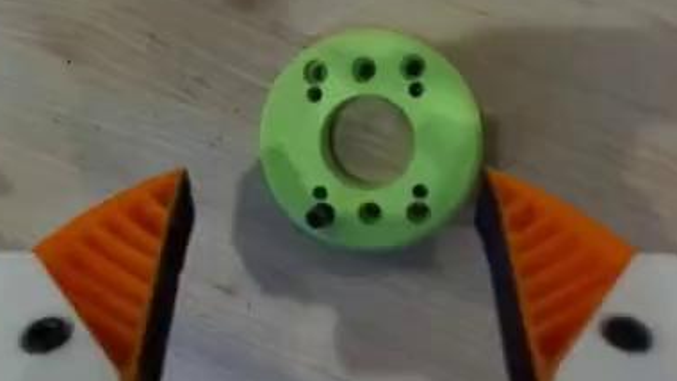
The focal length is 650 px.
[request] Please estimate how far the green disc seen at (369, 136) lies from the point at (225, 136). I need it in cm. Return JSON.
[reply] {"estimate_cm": 6.4}
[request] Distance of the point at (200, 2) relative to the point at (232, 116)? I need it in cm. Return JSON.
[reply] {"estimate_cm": 5.2}
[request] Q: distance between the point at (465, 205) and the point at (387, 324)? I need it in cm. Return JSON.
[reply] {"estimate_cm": 6.2}
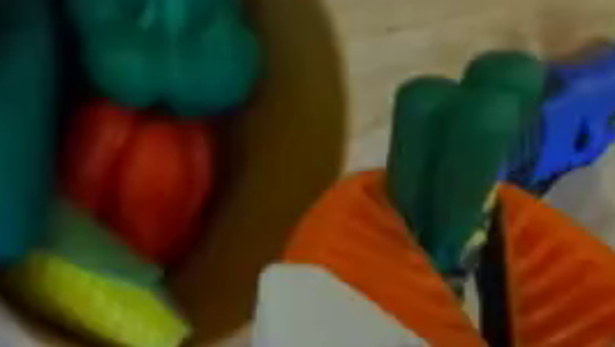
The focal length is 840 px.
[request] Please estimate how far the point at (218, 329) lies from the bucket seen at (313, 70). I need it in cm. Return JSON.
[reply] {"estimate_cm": 9.3}
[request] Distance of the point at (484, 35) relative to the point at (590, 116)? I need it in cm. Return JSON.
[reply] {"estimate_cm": 7.1}
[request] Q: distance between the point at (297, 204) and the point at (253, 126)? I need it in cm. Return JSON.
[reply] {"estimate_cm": 3.9}
